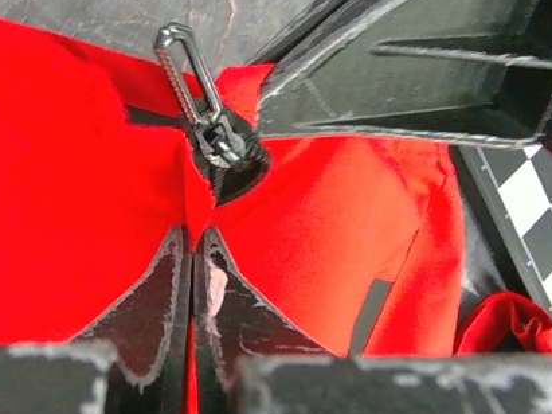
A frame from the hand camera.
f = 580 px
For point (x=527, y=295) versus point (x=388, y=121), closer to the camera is point (x=388, y=121).
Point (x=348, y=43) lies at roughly 138 mm from the camera.
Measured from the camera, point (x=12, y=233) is 233 mm away.
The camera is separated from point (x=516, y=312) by 373 mm.
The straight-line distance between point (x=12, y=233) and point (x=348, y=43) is 167 mm.
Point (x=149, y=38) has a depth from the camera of 269 mm.
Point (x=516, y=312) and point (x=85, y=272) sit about 261 mm from each other.
